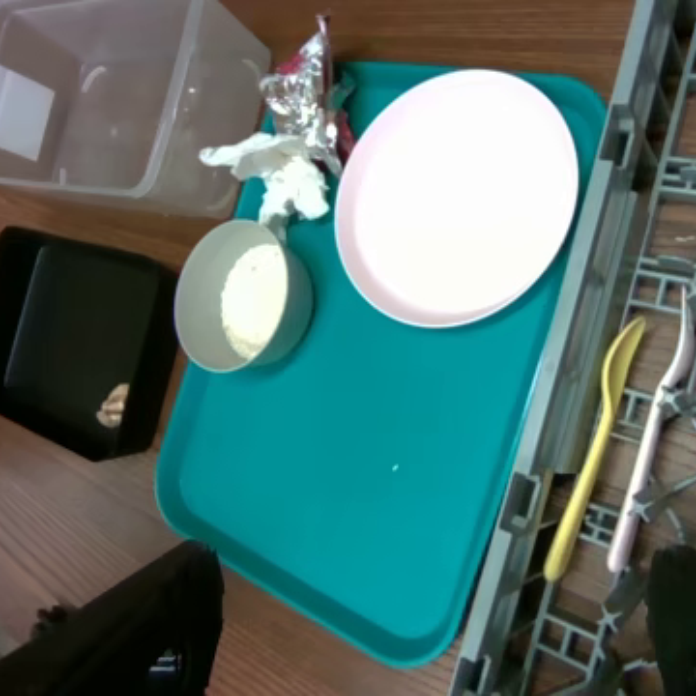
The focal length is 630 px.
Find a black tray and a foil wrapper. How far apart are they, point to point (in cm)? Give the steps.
Black tray: pixel (72, 331), depth ≈ 64.3 cm
Foil wrapper: pixel (304, 95), depth ≈ 48.7 cm
Offset across the image ≈ 32.7 cm
Depth offset = 64.3 − 48.7 = 15.6 cm
Distance = √(offset across the image² + depth offset²) = √(32.7² + 15.6²) = 36.2 cm
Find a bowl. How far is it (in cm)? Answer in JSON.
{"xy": [238, 234], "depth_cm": 50.6}
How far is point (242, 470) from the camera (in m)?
0.52
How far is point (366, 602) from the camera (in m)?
0.45
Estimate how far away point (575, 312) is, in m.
0.31
